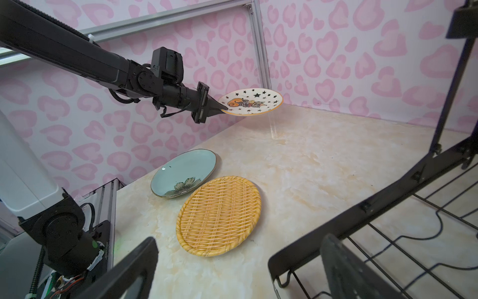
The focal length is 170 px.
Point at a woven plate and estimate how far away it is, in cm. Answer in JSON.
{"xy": [219, 215], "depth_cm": 34.7}
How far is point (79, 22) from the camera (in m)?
0.455
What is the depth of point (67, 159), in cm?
52.7
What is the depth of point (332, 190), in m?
0.328
